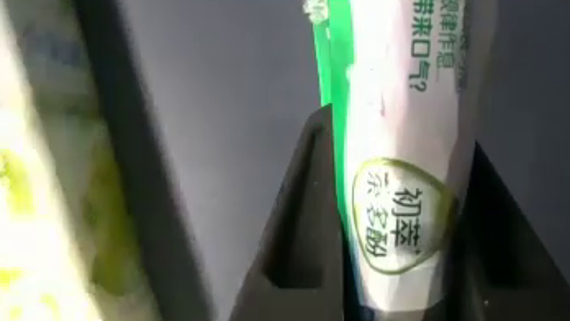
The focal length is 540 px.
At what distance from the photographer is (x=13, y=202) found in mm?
147

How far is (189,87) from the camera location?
7.48 inches

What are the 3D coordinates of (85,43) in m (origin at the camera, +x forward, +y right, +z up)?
(0.196, -0.069, 0.041)

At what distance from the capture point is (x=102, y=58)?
19.4 centimetres

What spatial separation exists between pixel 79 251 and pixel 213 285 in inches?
2.10

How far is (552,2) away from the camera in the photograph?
0.607 ft

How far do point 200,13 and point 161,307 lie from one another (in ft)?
0.339

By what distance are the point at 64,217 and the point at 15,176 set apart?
16 mm

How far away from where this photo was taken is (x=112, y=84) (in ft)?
0.636

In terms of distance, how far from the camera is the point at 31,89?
153 mm

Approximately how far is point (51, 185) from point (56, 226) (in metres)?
0.011

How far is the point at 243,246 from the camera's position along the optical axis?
0.191 m

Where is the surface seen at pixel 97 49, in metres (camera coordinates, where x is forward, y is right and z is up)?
(0.195, -0.065, 0.039)

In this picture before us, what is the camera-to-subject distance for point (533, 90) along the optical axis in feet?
0.618

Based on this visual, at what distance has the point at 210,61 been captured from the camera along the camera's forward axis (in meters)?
0.190

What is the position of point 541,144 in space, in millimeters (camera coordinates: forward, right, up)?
(190, 95, 6)
